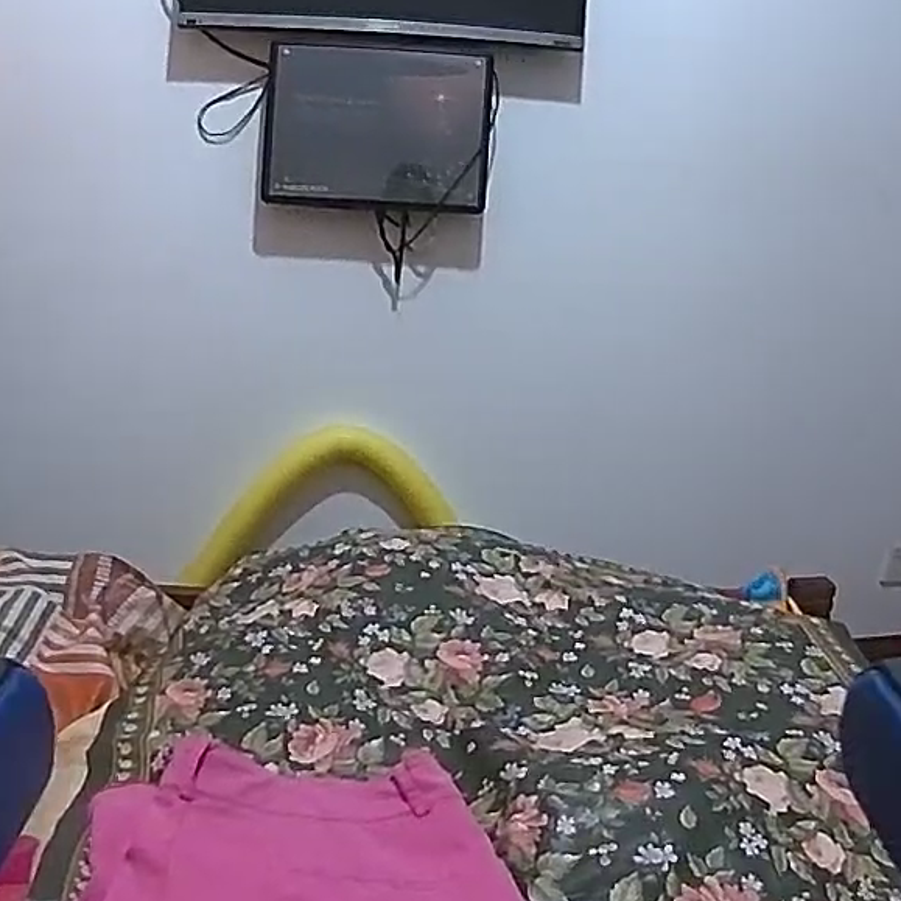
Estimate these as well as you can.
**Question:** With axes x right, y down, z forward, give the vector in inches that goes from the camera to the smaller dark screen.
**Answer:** -4.7, -18.7, 63.7

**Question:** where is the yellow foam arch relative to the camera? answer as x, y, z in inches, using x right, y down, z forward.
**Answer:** -9.1, 4.0, 69.6

